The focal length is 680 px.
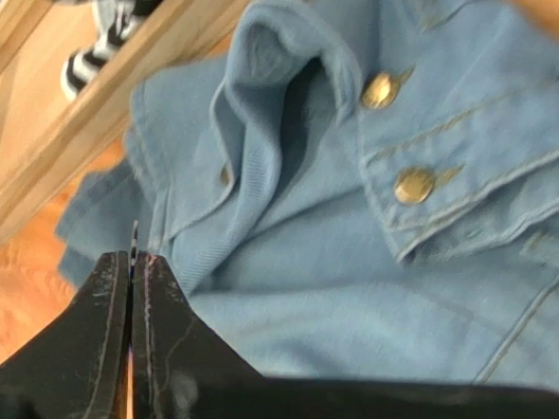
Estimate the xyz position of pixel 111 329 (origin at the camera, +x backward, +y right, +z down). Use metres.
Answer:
(-0.096, -0.024, 0.017)

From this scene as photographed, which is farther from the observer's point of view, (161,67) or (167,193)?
(161,67)

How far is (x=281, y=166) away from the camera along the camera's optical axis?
41.3cm

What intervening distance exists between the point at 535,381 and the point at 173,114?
299mm

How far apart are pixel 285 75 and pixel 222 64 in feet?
0.353

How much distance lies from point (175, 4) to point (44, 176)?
23.9cm

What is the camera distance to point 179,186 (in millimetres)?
466

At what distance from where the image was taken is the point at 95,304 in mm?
106

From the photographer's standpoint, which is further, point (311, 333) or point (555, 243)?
point (311, 333)

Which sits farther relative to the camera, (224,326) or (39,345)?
(224,326)

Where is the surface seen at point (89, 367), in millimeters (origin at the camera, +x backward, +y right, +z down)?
(-82, -23, 20)

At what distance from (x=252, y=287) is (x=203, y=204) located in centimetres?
6.0

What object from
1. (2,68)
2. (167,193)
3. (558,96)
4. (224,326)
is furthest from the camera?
(2,68)

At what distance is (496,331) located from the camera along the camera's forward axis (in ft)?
0.987

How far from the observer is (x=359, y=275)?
0.363 m

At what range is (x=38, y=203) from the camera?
2.168 ft

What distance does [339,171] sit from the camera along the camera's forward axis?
37.8cm

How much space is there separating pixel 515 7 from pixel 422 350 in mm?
161

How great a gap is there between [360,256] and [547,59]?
126 mm

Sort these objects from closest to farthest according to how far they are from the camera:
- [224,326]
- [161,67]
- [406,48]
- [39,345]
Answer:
[39,345], [406,48], [224,326], [161,67]

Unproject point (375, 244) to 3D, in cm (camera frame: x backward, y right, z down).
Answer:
(-36.9, 4.6, 1.8)

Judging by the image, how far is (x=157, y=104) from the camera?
0.496 meters

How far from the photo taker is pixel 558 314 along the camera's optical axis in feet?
0.952
